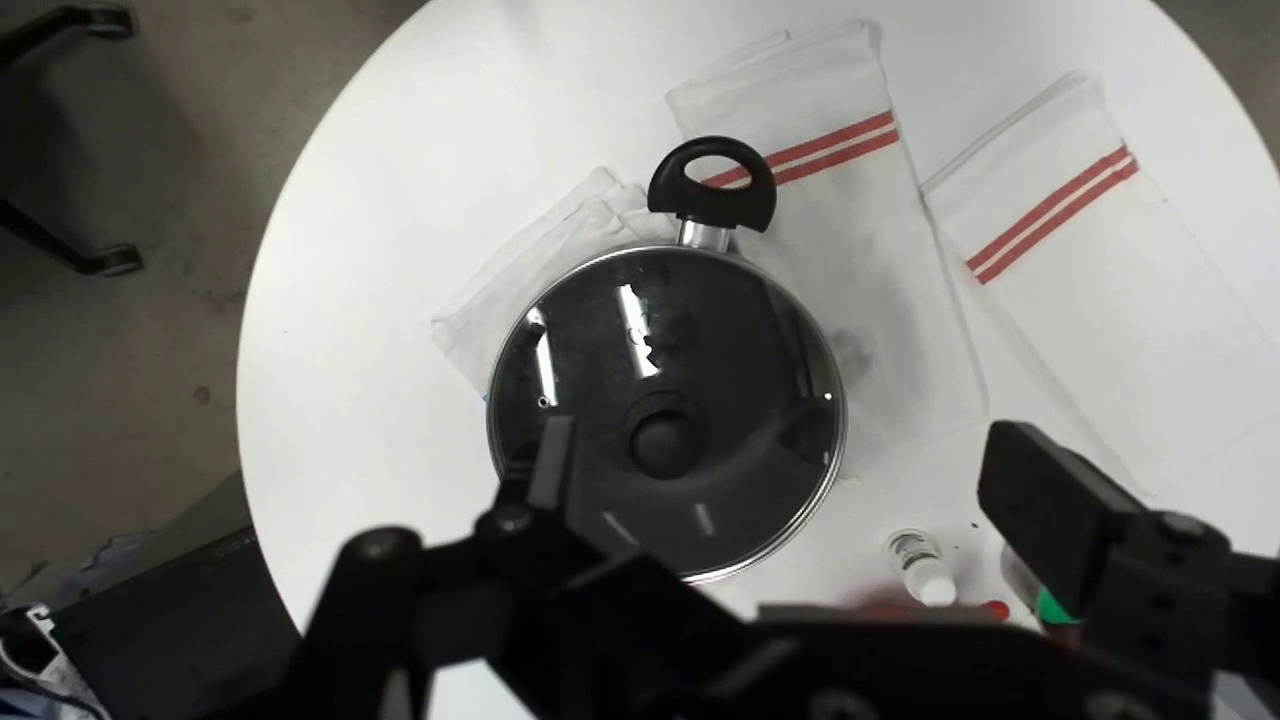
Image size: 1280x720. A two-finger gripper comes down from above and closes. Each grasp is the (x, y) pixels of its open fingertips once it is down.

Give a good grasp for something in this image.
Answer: [[894, 589], [954, 557]]

